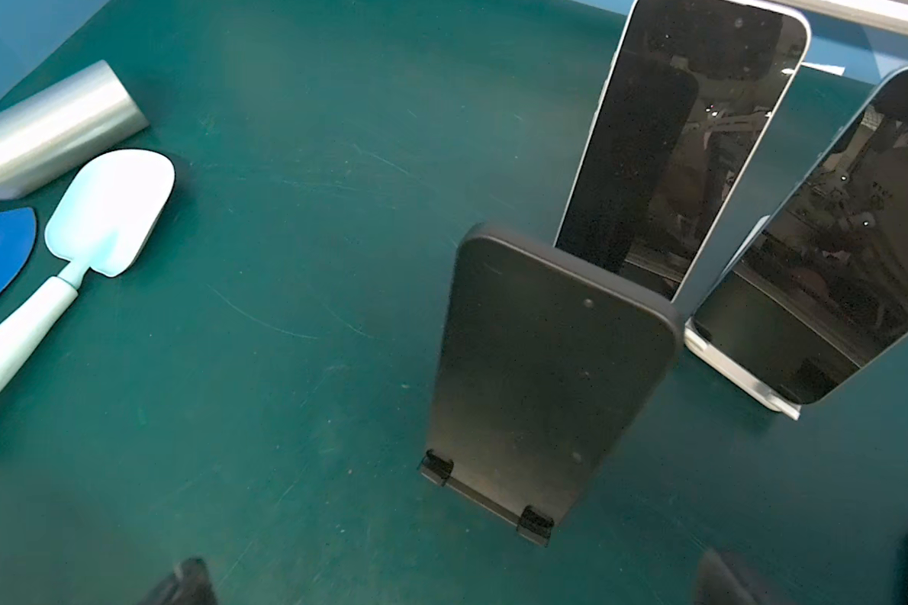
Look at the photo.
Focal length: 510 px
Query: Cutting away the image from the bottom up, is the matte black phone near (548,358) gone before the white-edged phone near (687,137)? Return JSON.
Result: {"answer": "yes"}
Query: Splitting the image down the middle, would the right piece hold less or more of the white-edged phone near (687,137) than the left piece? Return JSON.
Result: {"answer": "more"}
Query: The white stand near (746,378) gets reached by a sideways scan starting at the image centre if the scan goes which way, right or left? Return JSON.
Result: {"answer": "right"}
